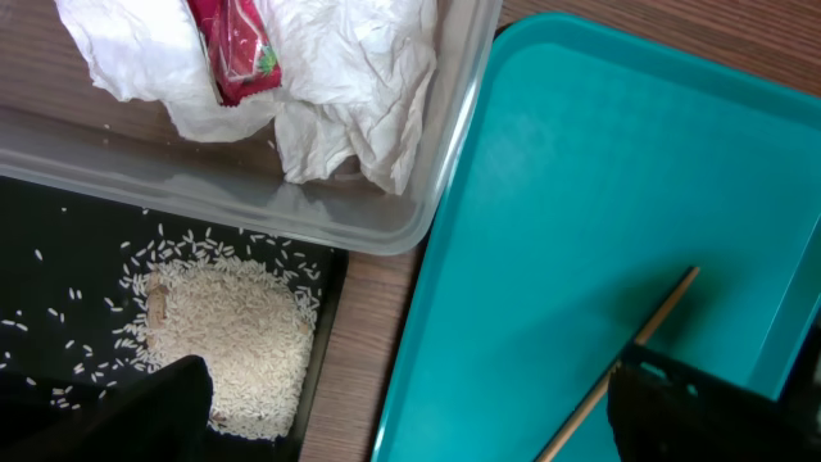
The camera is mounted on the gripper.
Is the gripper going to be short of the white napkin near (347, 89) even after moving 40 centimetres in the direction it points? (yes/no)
no

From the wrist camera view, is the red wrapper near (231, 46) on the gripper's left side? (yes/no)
yes

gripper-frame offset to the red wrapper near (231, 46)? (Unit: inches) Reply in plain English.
In the gripper's frame, the offset from the fingertips to the red wrapper near (231, 46) is 3.6 inches left, 2.5 inches up and 6.4 inches forward.

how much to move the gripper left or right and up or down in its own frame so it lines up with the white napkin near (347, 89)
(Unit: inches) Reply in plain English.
Aligning the claw with the white napkin near (347, 89) in the gripper's own frame takes 1.4 inches left and 1.7 inches up.

